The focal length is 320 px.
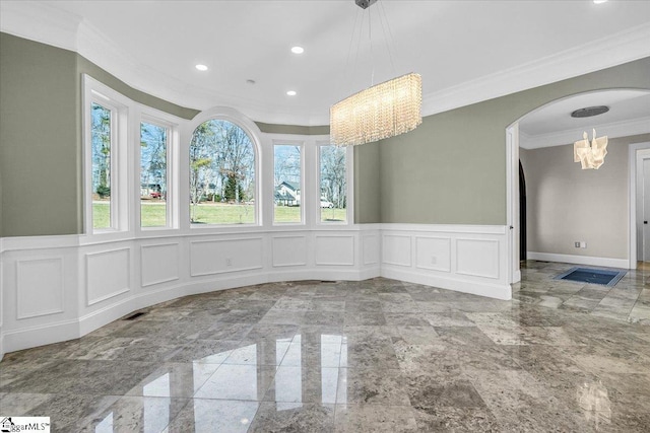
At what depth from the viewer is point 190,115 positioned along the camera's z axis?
459 centimetres

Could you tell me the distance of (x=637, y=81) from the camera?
3164mm

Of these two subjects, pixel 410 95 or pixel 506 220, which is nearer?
pixel 410 95

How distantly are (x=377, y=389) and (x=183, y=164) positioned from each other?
12.7 feet

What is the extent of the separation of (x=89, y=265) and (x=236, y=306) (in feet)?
5.33

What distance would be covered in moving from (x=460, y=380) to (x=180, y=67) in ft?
14.3

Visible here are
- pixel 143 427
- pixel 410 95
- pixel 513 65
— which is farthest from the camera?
pixel 513 65

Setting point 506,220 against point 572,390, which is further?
point 506,220

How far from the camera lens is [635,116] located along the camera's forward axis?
5.89 metres

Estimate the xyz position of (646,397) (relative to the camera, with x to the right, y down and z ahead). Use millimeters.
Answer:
(2030, 1142, 1990)

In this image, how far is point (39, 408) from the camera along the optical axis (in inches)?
75.8

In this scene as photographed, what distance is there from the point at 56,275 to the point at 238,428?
2423 mm

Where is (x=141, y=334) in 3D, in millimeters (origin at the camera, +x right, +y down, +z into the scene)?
(-1803, 1159, 3100)

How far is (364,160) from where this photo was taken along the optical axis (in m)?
5.48

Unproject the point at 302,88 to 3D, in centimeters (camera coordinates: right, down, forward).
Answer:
(-33, -184, 452)

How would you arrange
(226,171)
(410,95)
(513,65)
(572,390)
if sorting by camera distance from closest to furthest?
(572,390) < (410,95) < (513,65) < (226,171)

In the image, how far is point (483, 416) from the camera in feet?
5.98

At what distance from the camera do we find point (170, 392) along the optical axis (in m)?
2.08

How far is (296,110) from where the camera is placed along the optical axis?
5375mm

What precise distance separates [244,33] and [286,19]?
0.51m

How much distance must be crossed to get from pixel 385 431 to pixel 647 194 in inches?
345

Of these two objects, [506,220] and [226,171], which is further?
[226,171]

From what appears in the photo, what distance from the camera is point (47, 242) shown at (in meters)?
2.86
